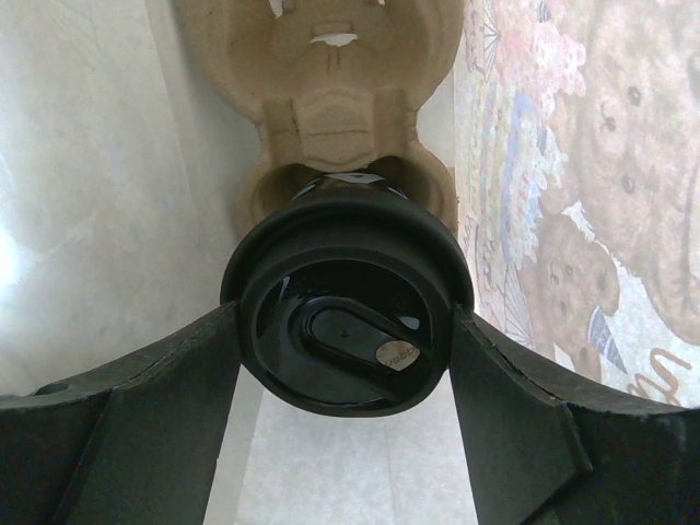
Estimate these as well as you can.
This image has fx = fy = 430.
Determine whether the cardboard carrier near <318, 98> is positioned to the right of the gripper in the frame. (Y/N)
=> N.
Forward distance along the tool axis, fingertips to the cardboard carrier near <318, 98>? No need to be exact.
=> The forward distance from the fingertips along the gripper's pointing direction to the cardboard carrier near <318, 98> is 7 cm.
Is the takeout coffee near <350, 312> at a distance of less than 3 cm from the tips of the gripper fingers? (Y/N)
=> Y.
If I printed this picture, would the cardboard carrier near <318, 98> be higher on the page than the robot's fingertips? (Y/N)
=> Y.
